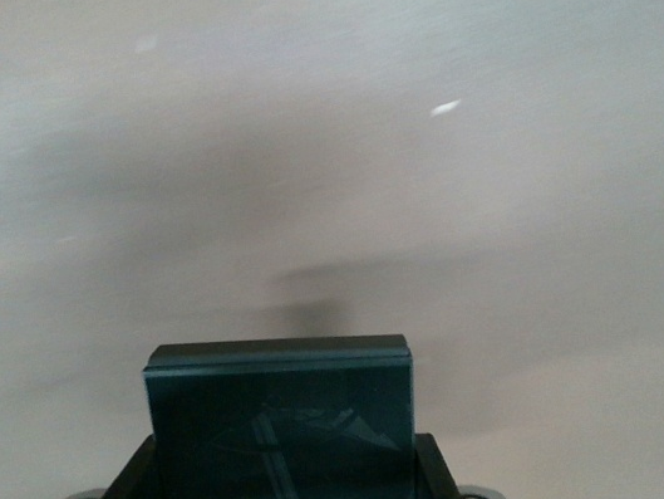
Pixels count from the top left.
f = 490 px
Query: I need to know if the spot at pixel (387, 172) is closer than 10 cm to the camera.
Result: no
